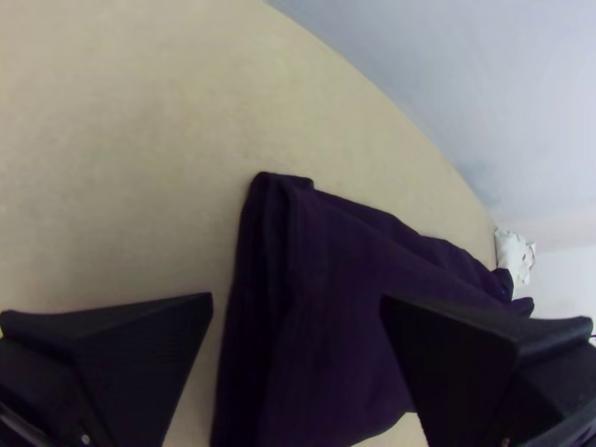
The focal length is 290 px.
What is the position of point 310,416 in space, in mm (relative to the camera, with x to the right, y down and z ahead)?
(7, 98, 121)

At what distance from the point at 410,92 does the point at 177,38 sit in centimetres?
40.7

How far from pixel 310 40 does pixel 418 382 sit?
24.4 cm

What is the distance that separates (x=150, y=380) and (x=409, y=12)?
1.357 ft

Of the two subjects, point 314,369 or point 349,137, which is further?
point 349,137

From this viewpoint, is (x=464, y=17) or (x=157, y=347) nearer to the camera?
(x=157, y=347)

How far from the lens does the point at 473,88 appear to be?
0.373 m

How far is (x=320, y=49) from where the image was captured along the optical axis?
0.213 m

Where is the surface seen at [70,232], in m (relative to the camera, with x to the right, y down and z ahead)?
(-0.090, 0.003, 0.087)

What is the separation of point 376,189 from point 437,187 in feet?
0.513

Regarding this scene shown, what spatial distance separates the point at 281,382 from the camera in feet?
0.375

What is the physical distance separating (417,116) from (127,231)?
1.696 ft

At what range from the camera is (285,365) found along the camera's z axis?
0.386 ft

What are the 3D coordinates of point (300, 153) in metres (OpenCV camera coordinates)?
(0.001, -0.044, 0.176)

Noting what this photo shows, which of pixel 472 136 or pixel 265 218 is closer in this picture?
pixel 265 218

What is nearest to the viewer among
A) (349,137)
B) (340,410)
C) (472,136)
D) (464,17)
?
(340,410)

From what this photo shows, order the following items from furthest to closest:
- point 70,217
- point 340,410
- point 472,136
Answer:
point 472,136
point 340,410
point 70,217

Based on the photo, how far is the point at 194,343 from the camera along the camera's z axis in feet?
0.292

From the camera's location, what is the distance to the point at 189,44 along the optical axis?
0.431 feet

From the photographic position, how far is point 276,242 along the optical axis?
13.4cm

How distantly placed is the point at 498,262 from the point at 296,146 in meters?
0.670

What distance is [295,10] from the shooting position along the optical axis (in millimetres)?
289

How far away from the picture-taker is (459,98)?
0.408 meters
